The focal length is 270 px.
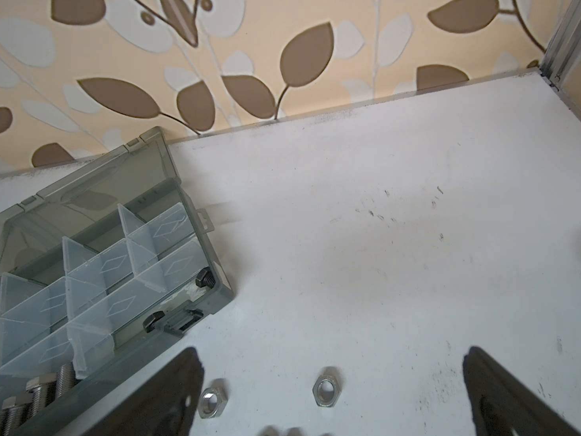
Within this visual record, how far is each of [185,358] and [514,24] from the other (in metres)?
0.599

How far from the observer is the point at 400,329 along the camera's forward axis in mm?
270

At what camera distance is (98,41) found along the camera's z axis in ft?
1.475

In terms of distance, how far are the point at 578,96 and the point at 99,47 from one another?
31.57 inches

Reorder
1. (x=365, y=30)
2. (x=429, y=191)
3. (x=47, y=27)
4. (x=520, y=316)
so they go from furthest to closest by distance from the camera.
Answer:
(x=47, y=27) > (x=365, y=30) > (x=429, y=191) > (x=520, y=316)

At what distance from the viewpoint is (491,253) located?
0.279m

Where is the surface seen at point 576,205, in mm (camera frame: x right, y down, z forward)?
(350, -14, 275)

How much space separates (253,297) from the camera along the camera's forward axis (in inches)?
13.40

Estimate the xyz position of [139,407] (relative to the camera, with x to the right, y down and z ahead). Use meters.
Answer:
(-0.038, 0.046, 0.077)

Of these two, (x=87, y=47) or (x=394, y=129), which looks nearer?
(x=394, y=129)

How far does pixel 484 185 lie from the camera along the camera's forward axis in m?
0.324

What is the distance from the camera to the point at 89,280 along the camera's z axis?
15.17 inches

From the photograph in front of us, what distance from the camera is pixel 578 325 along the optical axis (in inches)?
8.74

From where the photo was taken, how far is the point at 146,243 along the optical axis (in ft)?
1.293

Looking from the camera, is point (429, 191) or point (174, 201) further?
point (174, 201)

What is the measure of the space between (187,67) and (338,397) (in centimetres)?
50.2

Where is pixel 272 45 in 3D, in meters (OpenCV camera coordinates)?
(-0.026, -0.261, 0.434)

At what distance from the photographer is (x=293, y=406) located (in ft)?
0.879

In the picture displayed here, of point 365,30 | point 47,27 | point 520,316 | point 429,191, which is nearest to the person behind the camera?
point 520,316

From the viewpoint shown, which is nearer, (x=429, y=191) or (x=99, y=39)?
(x=429, y=191)

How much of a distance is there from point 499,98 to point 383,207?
0.920ft

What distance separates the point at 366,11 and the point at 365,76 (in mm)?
96

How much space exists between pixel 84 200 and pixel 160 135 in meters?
0.167
